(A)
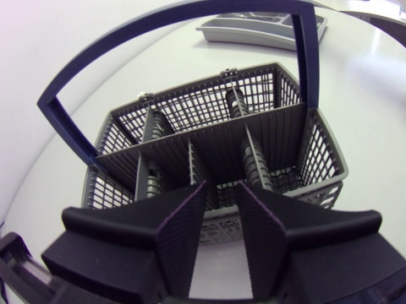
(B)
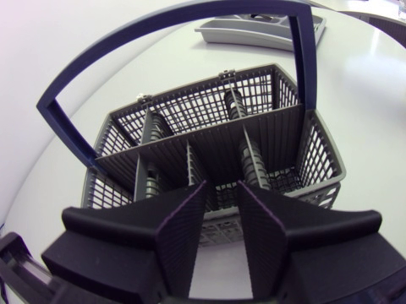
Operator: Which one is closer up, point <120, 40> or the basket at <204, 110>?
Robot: Point <120, 40>
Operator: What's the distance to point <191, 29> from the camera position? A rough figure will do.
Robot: 67 cm
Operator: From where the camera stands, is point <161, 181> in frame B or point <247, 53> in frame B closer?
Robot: Point <161, 181> in frame B
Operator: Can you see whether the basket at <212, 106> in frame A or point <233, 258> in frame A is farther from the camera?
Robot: The basket at <212, 106> in frame A
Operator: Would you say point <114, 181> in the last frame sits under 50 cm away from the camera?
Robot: Yep
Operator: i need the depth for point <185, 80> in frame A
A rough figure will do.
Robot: 43 cm
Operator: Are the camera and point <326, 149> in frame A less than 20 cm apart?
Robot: Yep
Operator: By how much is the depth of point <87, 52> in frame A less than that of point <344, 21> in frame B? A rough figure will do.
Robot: 36 cm
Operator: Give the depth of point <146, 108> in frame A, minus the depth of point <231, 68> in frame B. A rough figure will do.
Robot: -19 cm
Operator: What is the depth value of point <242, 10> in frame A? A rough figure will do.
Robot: 8 cm
